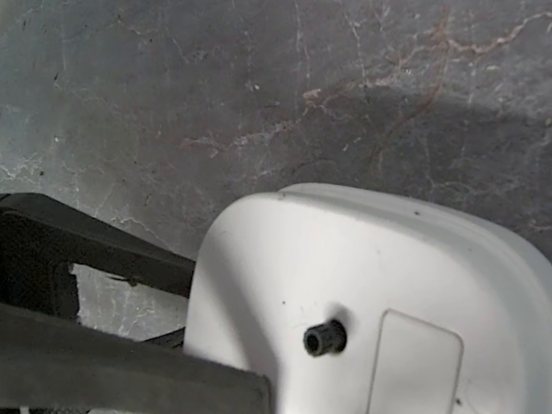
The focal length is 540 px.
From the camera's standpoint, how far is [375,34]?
0.491 feet

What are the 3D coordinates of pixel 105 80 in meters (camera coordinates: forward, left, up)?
(0.248, 0.071, 0.051)

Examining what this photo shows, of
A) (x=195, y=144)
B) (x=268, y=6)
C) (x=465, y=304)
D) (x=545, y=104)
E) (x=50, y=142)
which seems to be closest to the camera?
(x=465, y=304)

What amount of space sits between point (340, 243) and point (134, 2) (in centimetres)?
16.2

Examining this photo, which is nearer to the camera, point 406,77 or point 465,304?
point 465,304

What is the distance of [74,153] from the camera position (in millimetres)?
267

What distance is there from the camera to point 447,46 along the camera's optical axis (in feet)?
0.441

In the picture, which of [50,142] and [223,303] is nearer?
[223,303]

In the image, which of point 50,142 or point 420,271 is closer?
point 420,271

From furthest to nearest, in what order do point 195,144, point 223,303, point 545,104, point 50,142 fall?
point 50,142, point 195,144, point 223,303, point 545,104

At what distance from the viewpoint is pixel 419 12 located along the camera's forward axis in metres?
0.140

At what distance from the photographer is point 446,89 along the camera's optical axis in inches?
5.31

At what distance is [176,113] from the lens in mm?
213

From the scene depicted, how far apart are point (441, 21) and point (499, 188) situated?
0.143 ft

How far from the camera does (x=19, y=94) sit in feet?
1.002

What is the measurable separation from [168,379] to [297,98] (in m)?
0.089

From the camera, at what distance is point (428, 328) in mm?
98

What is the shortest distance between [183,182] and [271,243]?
0.300 feet

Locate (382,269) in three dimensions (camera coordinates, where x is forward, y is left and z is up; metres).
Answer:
(0.106, -0.022, -0.012)

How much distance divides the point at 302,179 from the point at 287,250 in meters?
0.049

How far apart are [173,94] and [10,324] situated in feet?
0.392

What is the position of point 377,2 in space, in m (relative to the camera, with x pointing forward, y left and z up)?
(0.150, -0.029, 0.054)

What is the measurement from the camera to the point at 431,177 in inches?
5.41
